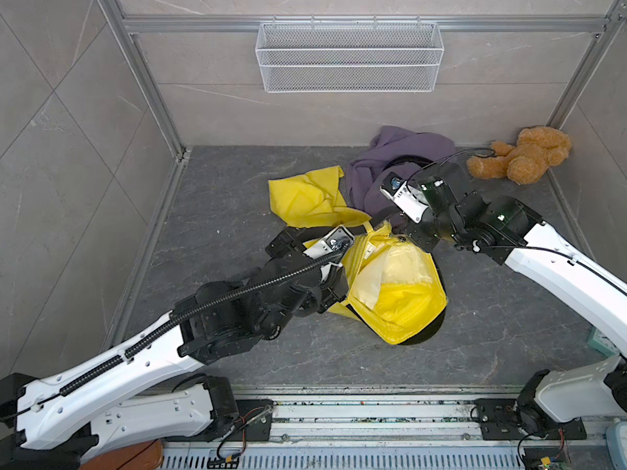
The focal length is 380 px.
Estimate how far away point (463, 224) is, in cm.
53.8
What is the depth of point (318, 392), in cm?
80.6
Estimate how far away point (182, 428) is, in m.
0.600
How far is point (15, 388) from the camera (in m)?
0.416
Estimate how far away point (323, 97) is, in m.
1.119
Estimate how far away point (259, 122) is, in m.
1.189
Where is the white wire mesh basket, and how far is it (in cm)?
(287, 62), 95.4 cm
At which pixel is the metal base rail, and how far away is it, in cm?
(315, 430), 74.3 cm
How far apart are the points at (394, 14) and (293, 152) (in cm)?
51.3
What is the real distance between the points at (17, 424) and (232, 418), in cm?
34.4
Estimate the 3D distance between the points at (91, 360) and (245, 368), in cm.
44.4
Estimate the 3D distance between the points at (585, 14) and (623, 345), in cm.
82.2
